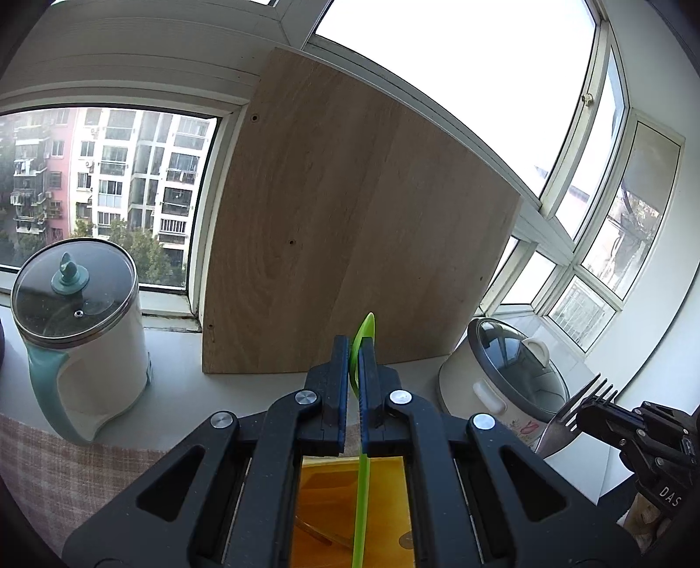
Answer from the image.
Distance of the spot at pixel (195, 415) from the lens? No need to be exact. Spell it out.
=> two hundred sixty-two millimetres
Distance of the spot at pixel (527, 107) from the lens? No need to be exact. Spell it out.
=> four hundred eighty-eight millimetres
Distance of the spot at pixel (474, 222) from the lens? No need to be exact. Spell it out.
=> four hundred thirty-seven millimetres
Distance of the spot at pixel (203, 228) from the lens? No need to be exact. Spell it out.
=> three hundred seventeen millimetres
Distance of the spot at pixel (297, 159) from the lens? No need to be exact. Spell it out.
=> two hundred sixty-one millimetres
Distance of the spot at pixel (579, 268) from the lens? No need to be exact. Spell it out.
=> one thousand one hundred seventeen millimetres
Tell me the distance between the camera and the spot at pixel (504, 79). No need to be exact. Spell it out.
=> four hundred fifteen millimetres
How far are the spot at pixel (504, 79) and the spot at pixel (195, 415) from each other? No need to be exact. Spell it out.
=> eight hundred forty millimetres
